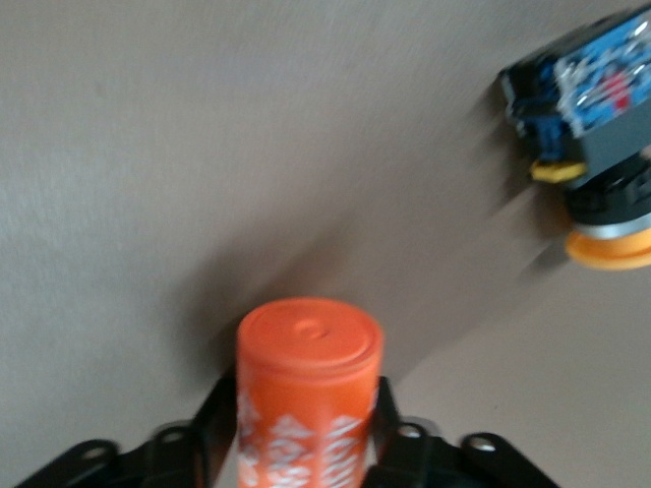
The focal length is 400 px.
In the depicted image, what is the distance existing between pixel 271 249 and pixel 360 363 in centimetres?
4.9

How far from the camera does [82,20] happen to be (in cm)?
10.5

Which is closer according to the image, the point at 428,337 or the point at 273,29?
the point at 273,29

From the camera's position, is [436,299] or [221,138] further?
[436,299]

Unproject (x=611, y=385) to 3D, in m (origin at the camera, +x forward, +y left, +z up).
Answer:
(0.190, -0.138, -0.067)

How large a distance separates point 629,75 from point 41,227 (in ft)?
0.595

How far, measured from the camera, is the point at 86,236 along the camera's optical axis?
0.401 feet

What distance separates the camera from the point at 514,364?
17.4 centimetres

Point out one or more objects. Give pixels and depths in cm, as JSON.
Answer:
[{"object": "orange cylinder", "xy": [307, 390], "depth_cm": 11.0}]

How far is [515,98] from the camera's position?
0.429 ft

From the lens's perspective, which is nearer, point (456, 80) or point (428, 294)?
point (456, 80)

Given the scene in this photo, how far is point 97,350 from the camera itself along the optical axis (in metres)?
0.135

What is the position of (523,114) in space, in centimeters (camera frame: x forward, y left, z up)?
(12.9, -6.4, 4.4)

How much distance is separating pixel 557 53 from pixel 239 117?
96 mm

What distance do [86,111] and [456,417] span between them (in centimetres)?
18.3

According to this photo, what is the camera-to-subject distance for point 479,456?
0.331 ft

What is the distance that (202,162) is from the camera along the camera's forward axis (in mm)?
122

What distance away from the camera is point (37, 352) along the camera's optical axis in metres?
0.131
